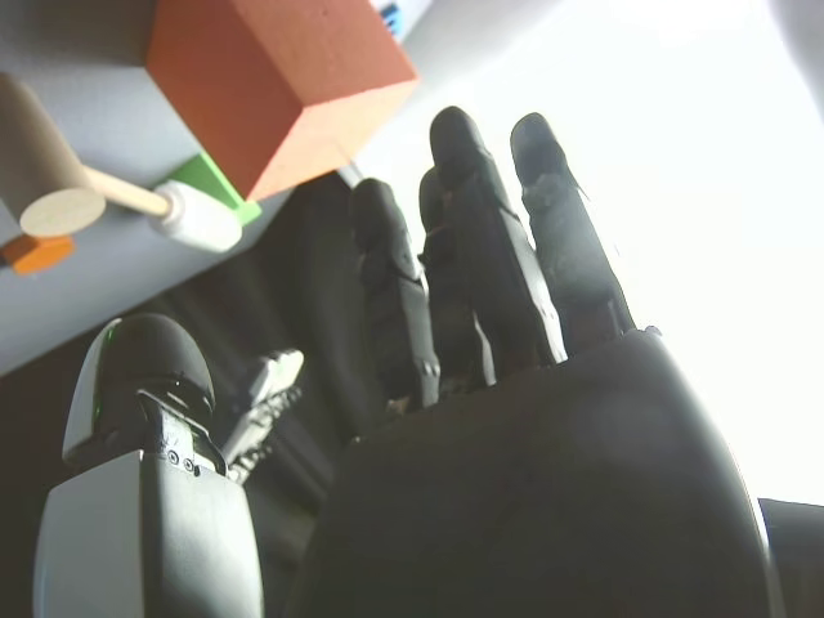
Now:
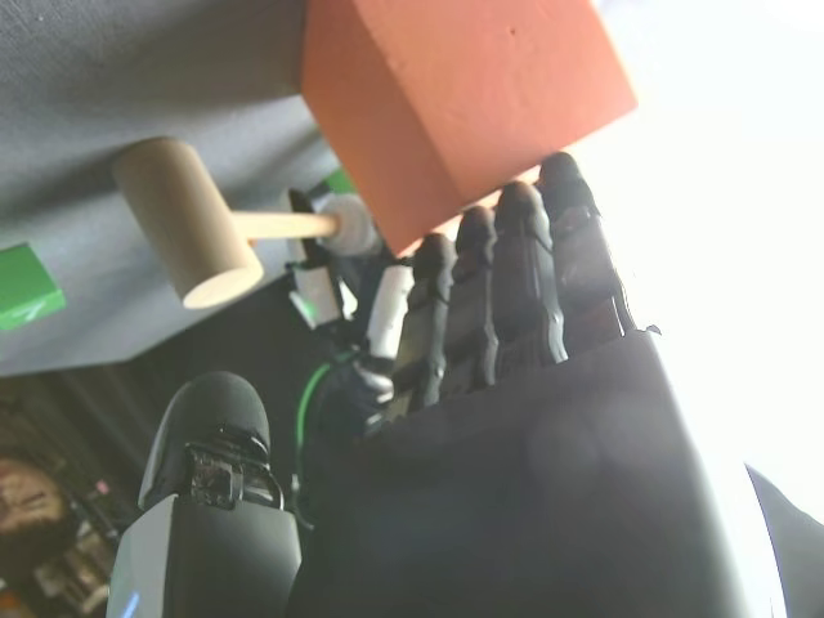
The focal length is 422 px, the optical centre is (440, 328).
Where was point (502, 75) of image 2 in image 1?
[320, 36]
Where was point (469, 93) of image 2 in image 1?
[297, 41]
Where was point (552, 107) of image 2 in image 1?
[359, 64]
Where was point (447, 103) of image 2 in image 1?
[282, 43]
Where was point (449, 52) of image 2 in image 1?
[280, 13]
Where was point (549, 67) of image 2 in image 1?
[353, 40]
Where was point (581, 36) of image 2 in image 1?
[372, 28]
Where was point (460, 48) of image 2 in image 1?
[287, 13]
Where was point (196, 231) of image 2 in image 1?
[45, 148]
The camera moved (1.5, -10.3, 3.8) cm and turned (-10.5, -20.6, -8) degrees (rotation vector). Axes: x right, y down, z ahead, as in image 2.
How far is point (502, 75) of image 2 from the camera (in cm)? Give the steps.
Same point in image 1: (320, 36)
Lens distortion: small
Without the rotation = (320, 36) rotated by (10.5, 20.6, 8) degrees = (521, -94)
Parallax in y = -94 - 75 = -169 px
Pixels from centre = -94 - 328 = -422 px
Depth = (focal length · move down - pixels from centre · move ahead) / parallax = (422 · (-10.3) - (-422) · 3.8) / (-169) = (-4346.6 - (-1603.6)) / (-169) = -2743 / (-169) = 16.2 cm
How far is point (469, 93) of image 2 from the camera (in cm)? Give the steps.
Same point in image 1: (297, 41)
Lens distortion: small
Without the rotation = (297, 41) rotated by (10.5, 20.6, 8) degrees = (495, -83)
Parallax in y = -83 - 93 = -176 px
Pixels from centre = -83 - 328 = -411 px
Depth = (focal length · move down - pixels from centre · move ahead) / parallax = (422 · (-10.3) - (-411) · 3.8) / (-176) = (-4346.6 - (-1561.8)) / (-176) = -2784.8 / (-176) = 15.8 cm
